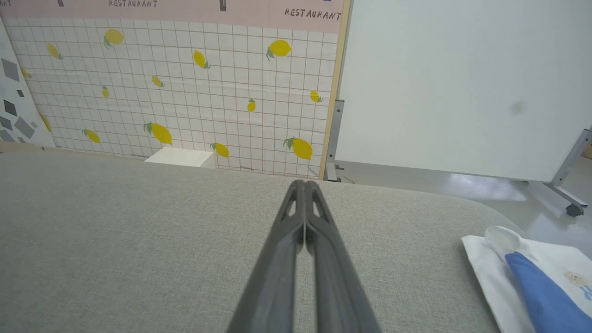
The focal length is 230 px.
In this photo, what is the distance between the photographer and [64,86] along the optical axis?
87.4cm

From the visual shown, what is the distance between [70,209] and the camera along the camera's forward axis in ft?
0.96

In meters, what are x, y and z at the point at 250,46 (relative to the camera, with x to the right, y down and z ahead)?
(-0.148, -0.394, 0.743)

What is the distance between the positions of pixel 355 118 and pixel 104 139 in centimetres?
111.1

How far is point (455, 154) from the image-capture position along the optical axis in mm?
1009

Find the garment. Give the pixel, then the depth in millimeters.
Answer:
(532, 278), 207 millimeters

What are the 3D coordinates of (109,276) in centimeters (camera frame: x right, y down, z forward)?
(-17.9, 10.7, 21.2)

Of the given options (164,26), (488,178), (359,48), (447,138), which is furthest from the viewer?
(488,178)

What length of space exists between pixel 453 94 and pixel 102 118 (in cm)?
144.8

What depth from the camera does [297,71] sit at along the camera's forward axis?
2.510 feet

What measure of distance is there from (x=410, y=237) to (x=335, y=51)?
0.63m

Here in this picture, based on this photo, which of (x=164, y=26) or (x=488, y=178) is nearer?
(x=164, y=26)

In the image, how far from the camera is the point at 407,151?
3.373 ft

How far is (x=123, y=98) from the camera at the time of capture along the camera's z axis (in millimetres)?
876

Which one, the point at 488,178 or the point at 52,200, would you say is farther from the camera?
the point at 488,178

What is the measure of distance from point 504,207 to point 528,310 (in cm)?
108.7

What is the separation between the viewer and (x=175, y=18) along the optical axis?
72.3 centimetres

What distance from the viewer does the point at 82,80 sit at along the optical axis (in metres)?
0.85
